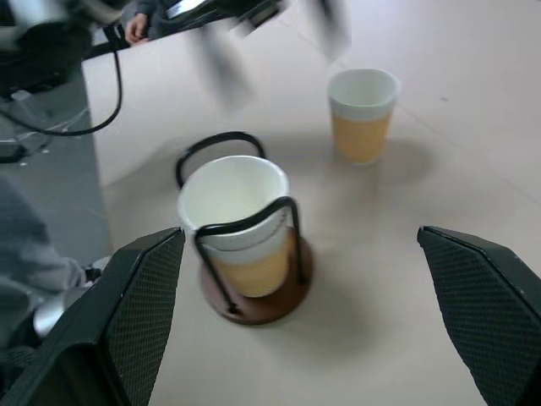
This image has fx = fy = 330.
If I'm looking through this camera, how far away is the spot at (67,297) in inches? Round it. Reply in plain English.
Its depth is about 17 inches.
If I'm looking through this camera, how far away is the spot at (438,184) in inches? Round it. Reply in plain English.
Its depth is about 14 inches.
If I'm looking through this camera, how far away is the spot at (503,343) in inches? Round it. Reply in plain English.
Its depth is about 3 inches.
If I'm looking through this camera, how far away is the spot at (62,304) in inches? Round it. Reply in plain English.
Its depth is about 17 inches.
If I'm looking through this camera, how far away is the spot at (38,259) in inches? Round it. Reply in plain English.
Its depth is about 36 inches.
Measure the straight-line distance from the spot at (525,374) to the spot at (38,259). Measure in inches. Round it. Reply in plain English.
Looks like 42 inches.
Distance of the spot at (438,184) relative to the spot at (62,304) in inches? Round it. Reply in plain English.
Approximately 19 inches.
